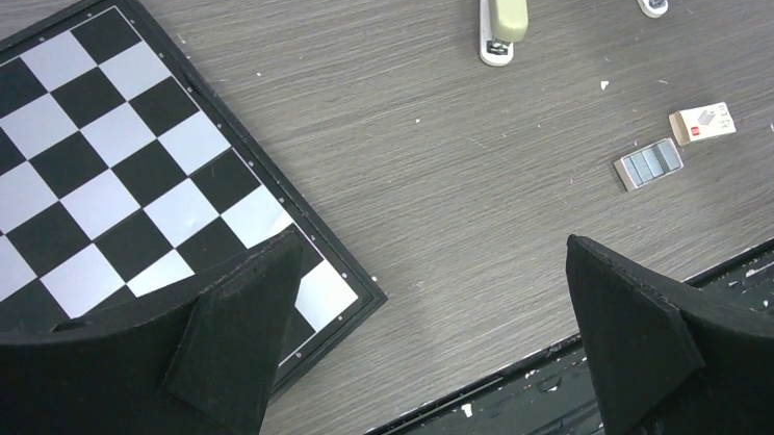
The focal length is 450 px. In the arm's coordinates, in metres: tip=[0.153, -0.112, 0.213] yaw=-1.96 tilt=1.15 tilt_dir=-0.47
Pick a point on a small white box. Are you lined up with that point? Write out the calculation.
Small white box: pixel (699, 123)
Spot straight below the gripper: (386, 282)
Offset right in the picture ≈ 0.279 m
Offset up in the picture ≈ 0.145 m
Picture right, in the arm's axes = (cos(yaw), sin(yaw)) = (cos(-1.96), sin(-1.96)) = (-0.379, -0.925)
Picture up, in the arm's axes = (-sin(yaw), cos(yaw)) = (0.925, -0.379)
Move = offset right · picture right + offset up · picture up = 0.279 · (-0.379, -0.925) + 0.145 · (0.925, -0.379) = (0.028, -0.313) m
Target = tip + move = (0.153, -0.112) + (0.028, -0.313) = (0.181, -0.425) m
Length of the move = √(0.028² + (-0.313)²) = 0.314 m
Lined up (within 0.02 m)? 0.314 ≥ 0.02, so no
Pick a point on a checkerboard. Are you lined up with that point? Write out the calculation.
Checkerboard: pixel (145, 193)
Spot straight below the gripper: (386, 282)
Offset right in the picture ≈ -0.169 m
Offset up in the picture ≈ 0.056 m
Picture right, in the arm's axes = (cos(yaw), sin(yaw)) = (cos(-1.96), sin(-1.96)) = (-0.379, -0.925)
Picture up, in the arm's axes = (-sin(yaw), cos(yaw)) = (0.925, -0.379)
Move = offset right · picture right + offset up · picture up = -0.169 · (-0.379, -0.925) + 0.056 · (0.925, -0.379) = (0.116, 0.135) m
Target = tip + move = (0.153, -0.112) + (0.116, 0.135) = (0.269, 0.023) m
Length of the move = √(0.116² + 0.135²) = 0.178 m
Lined up (within 0.02 m)? 0.178 ≥ 0.02, so no
